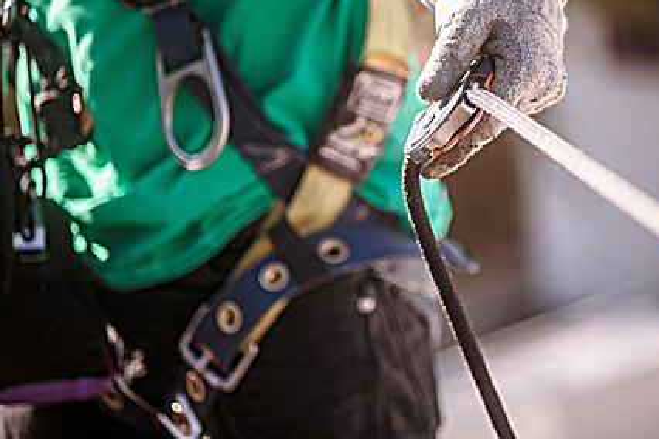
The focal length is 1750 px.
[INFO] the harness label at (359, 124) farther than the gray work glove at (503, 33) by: 0.19 m
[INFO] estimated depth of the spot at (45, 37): 1.38 m
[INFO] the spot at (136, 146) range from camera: 1.34 m
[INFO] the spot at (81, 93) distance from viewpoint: 1.36 m
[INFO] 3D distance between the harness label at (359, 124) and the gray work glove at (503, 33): 0.22 m
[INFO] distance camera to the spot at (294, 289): 1.32 m
